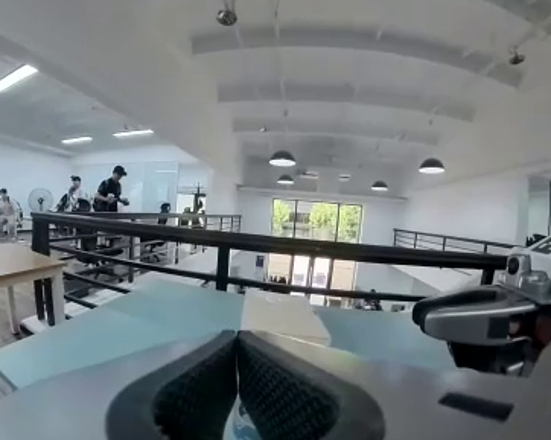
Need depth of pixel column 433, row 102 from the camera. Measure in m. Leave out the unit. 4.102
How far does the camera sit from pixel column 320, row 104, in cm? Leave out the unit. 460.0
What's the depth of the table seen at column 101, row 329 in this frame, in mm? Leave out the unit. 486
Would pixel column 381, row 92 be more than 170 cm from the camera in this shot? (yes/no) yes
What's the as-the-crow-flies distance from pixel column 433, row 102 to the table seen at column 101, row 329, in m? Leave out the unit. 5.846
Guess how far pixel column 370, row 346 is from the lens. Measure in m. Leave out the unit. 0.645
